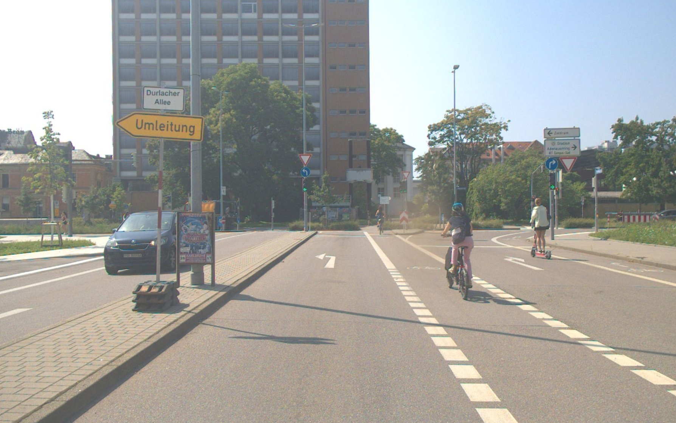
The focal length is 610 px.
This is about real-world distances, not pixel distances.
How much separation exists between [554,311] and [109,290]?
793 centimetres

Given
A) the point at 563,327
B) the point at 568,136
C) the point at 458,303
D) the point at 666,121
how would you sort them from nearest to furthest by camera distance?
the point at 563,327
the point at 458,303
the point at 568,136
the point at 666,121

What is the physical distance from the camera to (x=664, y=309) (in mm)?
9655

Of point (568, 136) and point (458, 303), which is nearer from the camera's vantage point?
point (458, 303)

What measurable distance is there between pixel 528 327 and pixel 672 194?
2589 inches

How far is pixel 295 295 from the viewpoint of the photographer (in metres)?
10.8

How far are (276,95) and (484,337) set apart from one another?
7434 cm

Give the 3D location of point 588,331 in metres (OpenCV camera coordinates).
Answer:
(3.28, 1.49, 7.93)

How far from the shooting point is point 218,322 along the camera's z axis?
26.9 ft

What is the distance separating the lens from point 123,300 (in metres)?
9.08

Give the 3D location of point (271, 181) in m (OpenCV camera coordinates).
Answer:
(-8.33, -3.64, 76.83)

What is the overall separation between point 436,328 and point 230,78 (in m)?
71.7

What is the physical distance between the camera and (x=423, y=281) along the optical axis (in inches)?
511

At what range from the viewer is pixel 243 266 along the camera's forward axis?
14502mm

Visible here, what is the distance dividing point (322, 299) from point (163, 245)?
245 inches

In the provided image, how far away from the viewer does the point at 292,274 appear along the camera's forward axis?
1424 centimetres

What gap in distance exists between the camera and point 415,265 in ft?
54.9

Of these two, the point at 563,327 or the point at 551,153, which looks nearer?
the point at 563,327

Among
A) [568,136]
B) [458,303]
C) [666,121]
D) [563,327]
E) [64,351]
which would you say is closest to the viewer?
[64,351]

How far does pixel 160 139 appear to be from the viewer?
8625 mm

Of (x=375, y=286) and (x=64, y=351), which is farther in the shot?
(x=375, y=286)

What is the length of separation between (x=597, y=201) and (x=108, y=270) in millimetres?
74676

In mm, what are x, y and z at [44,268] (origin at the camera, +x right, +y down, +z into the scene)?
(-8124, 1501, 17076)
